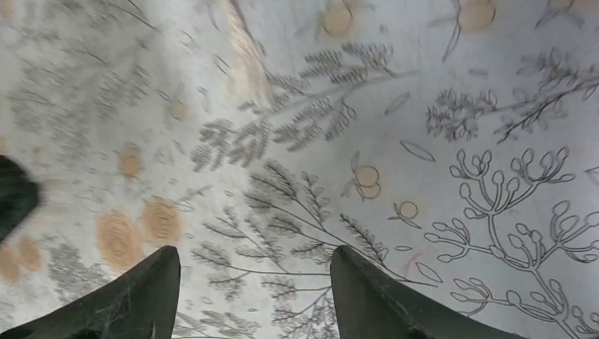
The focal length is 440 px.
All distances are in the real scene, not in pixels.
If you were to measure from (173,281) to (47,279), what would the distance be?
225mm

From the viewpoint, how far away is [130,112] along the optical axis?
0.23 metres

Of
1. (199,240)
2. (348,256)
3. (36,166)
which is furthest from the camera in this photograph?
(36,166)

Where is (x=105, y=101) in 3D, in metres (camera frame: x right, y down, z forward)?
(-0.108, -0.038, 0.236)

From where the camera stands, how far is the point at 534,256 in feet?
0.51

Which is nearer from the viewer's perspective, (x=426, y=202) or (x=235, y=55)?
(x=426, y=202)

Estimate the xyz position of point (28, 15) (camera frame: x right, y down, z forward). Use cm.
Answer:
(-16.2, -9.2, 25.3)

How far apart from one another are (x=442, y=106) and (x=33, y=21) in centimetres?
23.7

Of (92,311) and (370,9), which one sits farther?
(370,9)

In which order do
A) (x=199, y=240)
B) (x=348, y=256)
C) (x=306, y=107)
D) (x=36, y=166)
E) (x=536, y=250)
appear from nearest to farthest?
1. (x=348, y=256)
2. (x=536, y=250)
3. (x=306, y=107)
4. (x=199, y=240)
5. (x=36, y=166)

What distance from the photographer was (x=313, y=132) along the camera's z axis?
184 millimetres

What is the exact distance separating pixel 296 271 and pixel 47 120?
18.7cm

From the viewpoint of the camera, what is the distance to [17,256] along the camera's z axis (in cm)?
31.3

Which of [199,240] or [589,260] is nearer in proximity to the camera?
[589,260]

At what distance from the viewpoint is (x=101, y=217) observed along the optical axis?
10.09 inches

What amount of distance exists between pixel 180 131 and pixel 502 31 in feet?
0.47

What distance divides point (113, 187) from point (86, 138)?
3.4 cm

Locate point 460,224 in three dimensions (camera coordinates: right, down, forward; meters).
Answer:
(0.058, 0.020, 0.164)

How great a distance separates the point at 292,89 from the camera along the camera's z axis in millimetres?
185

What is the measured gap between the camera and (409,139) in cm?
16.7

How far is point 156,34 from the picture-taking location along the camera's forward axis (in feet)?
0.69

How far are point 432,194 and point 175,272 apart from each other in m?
0.10

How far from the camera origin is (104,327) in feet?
0.25
